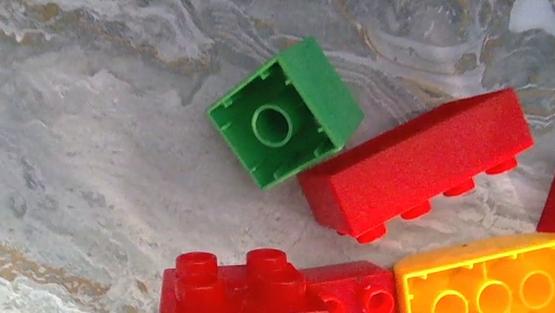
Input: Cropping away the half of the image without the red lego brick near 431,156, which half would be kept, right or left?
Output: right
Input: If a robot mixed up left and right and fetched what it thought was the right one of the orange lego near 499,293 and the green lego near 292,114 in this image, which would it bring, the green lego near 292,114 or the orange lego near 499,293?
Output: the green lego
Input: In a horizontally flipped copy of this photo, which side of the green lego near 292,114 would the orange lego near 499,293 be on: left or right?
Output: left
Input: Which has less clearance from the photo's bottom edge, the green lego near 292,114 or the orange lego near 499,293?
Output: the orange lego
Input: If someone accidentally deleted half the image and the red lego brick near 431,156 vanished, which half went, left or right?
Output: right
